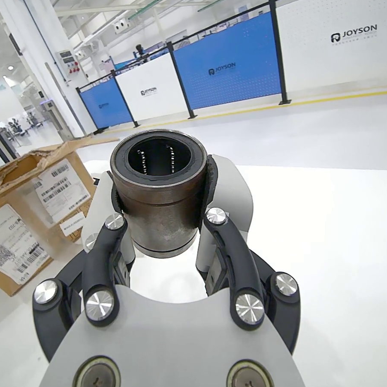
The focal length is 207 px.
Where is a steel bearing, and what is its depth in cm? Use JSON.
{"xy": [158, 203], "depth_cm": 9.6}
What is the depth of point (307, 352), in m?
0.17
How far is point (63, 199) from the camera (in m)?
0.39
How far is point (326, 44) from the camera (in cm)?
213.0
